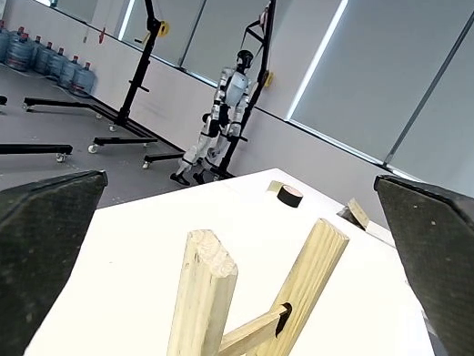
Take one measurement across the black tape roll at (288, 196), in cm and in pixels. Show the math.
True size ≈ 8.4 cm
Edge pixels: (280, 191), (300, 201)
Apparent size = √((300 − 280)² + (201 − 191)²) = 22 px
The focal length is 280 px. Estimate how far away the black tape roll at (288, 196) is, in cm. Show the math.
Depth = focal length × true size ÷ apparent size = 280 × 8.4 ÷ 22 = 106.9 cm
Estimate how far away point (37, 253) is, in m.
0.065
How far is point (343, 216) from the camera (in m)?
1.181
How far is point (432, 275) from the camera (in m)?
0.067
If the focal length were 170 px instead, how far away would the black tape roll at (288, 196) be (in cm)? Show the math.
Depth = focal length × true size ÷ apparent size = 170 × 8.4 ÷ 22 = 64.9 cm
